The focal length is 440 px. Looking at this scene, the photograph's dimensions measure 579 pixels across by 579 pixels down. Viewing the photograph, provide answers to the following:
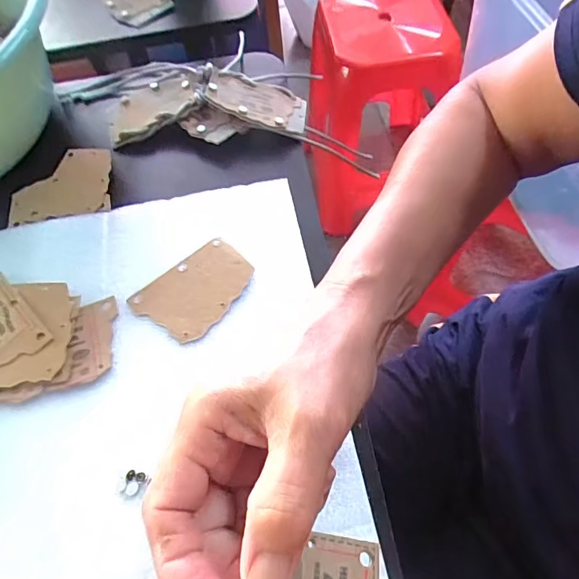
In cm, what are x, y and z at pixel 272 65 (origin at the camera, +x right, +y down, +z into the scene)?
(-1.6, -22.9, 46.0)

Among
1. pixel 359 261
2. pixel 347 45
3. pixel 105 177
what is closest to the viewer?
pixel 359 261

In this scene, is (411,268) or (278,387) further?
(411,268)

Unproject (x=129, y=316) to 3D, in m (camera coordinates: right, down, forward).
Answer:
(-0.105, 0.018, 0.296)

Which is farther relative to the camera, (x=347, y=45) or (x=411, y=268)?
(x=347, y=45)

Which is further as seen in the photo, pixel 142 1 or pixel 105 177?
pixel 142 1

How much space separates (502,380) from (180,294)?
10.12 inches

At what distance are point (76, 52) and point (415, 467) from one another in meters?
0.581

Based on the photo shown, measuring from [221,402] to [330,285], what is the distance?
0.244 ft

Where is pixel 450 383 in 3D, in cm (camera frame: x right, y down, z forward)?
(15.0, 8.7, 39.6)

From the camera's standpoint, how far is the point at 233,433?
0.562 feet

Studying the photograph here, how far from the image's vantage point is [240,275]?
30.1 cm

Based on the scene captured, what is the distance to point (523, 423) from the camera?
0.303m

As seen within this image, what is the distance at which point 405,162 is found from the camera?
10.94 inches

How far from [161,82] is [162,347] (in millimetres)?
272

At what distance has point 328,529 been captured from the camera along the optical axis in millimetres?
222

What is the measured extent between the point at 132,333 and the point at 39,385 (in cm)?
6.1

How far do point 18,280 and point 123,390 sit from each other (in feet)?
0.389

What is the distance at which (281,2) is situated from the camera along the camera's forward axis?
1.948m

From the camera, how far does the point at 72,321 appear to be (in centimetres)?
29.6

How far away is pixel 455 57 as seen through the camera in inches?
36.71

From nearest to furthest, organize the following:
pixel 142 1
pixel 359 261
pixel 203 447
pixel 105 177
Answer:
pixel 203 447
pixel 359 261
pixel 105 177
pixel 142 1

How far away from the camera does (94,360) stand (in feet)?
0.926
